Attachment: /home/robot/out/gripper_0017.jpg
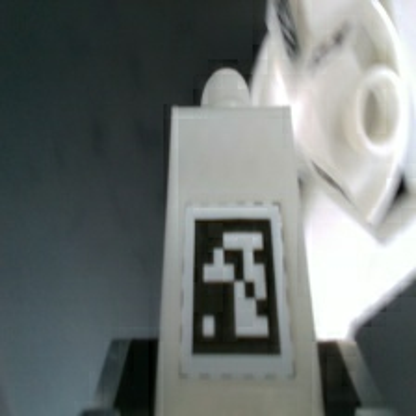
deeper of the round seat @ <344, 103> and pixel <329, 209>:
the round seat @ <344, 103>
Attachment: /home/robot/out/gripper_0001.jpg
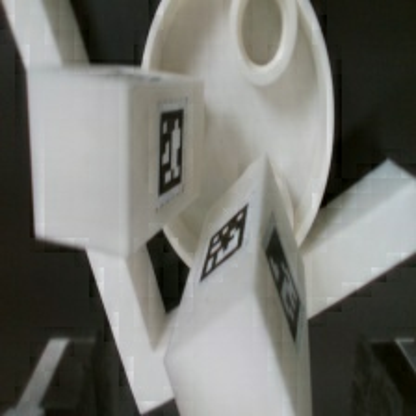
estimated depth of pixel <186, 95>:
138 millimetres
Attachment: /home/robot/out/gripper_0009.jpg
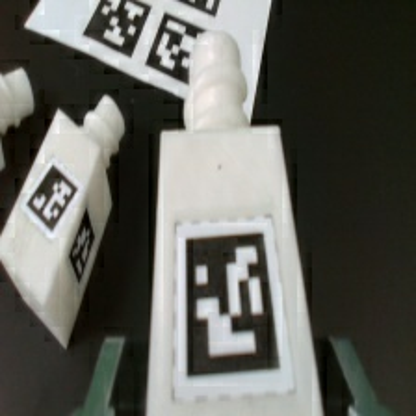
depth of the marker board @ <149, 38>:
271 millimetres
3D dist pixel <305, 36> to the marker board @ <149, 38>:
151 millimetres
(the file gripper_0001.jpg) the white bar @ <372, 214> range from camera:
151 millimetres
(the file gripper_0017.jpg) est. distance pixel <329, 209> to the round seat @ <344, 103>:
100 millimetres
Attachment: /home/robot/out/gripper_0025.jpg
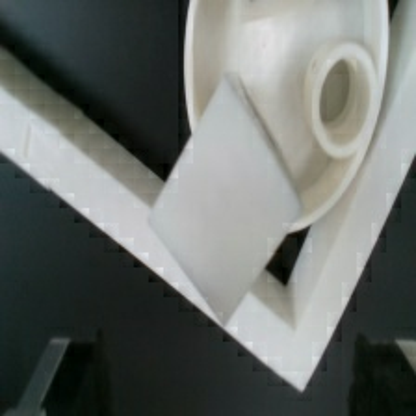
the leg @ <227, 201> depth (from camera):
92 millimetres
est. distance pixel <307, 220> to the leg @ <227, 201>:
86 millimetres
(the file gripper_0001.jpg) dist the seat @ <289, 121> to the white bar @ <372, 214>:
51 millimetres
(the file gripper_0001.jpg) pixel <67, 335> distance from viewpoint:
220 millimetres
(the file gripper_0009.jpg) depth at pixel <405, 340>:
192 millimetres
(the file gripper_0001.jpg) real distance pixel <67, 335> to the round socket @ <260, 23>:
184 millimetres
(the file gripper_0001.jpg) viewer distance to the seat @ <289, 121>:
166 millimetres
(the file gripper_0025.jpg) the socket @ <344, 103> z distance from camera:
173 millimetres
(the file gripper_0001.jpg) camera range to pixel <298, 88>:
162 millimetres
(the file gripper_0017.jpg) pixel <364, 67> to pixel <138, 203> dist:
174 millimetres
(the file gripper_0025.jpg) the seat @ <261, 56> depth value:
166 millimetres
